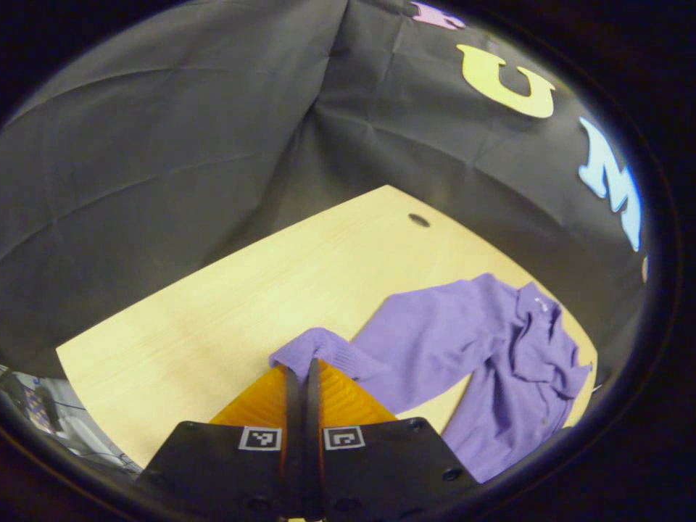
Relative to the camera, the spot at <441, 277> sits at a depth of 39.8 centimetres.
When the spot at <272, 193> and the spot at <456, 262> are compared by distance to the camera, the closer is the spot at <456, 262>.
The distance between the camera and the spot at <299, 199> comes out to 100.2 centimetres.
